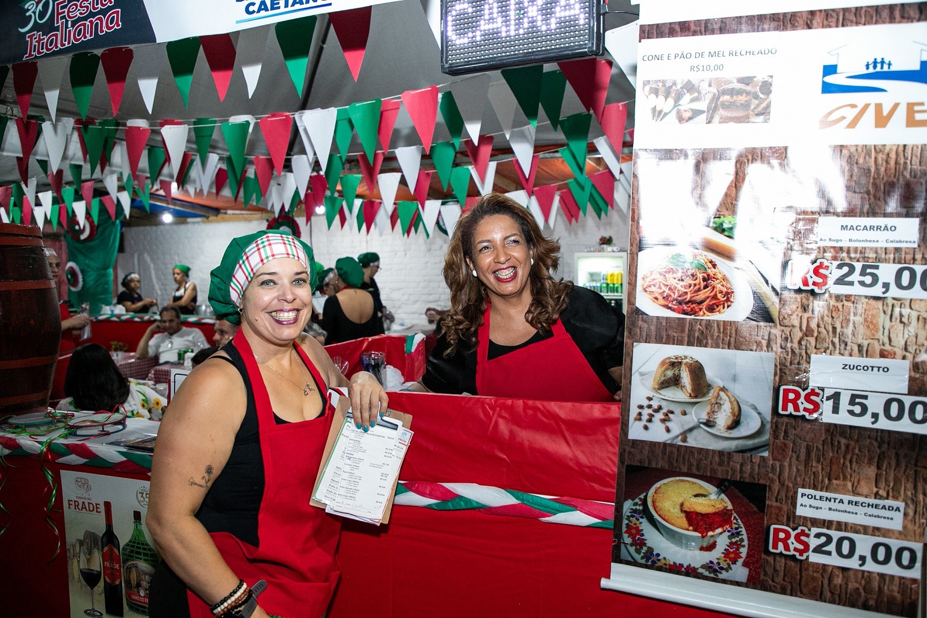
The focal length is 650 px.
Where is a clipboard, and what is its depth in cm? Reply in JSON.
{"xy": [331, 444], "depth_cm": 140.7}
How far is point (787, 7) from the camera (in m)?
1.102
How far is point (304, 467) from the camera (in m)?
1.352
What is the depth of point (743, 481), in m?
1.195
